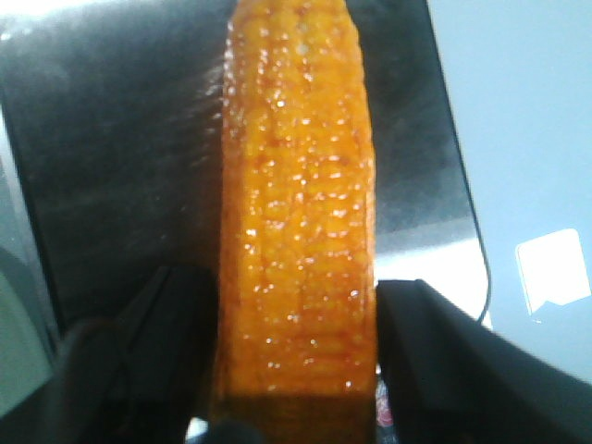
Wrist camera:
Operator: Estimate the distance from the camera to the spot at (173, 152).
A. 127 millimetres
B. 78 millimetres
Robot: A
Operator: I want to know how far the spot at (362, 91) is from the camera.
A. 19 millimetres
B. 107 millimetres
C. 34 millimetres
D. 61 millimetres
Robot: B
Operator: Where along the depth axis is the spot at (351, 250), counting from the camera?
A. 50 millimetres
B. 138 millimetres
C. 98 millimetres
D. 70 millimetres
Robot: C
Operator: I want to know how far the spot at (378, 335) is from the camera.
A. 451 millimetres
B. 948 millimetres
C. 215 millimetres
D. 102 millimetres
Robot: D
